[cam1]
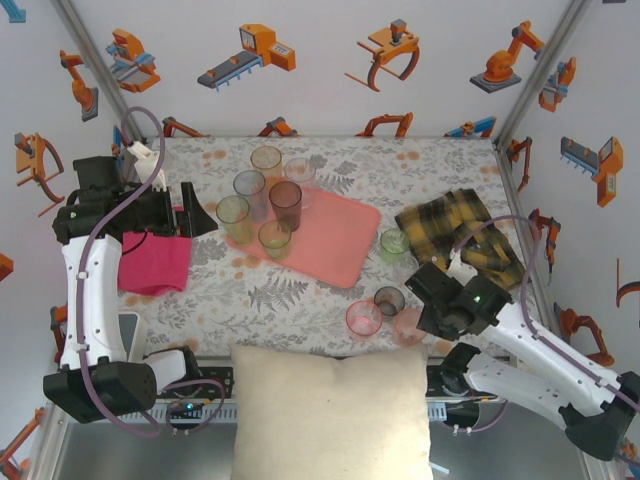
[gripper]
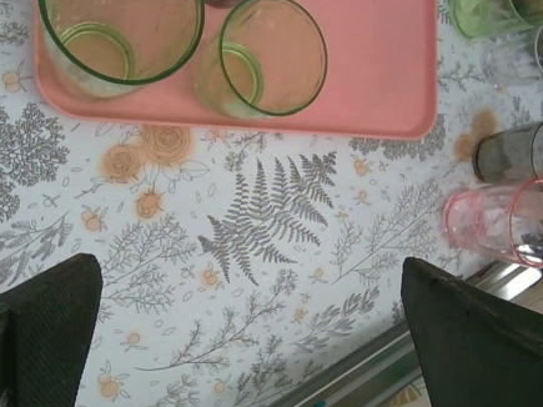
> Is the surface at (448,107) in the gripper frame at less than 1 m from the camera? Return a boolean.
True
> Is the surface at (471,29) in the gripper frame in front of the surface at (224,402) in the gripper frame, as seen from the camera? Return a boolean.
False
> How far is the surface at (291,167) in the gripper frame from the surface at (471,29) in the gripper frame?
0.258 m
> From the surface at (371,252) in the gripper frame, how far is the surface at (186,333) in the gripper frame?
0.200 m
